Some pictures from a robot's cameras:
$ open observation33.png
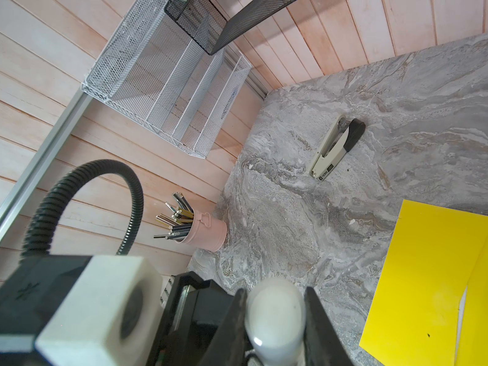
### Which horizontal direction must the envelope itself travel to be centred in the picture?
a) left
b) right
a

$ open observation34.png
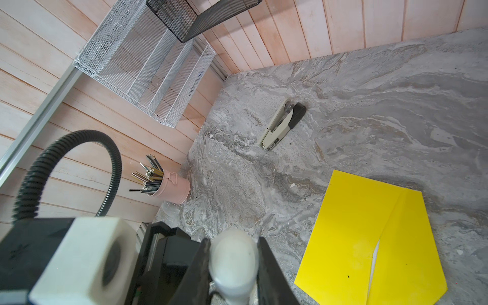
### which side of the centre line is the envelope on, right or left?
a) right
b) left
a

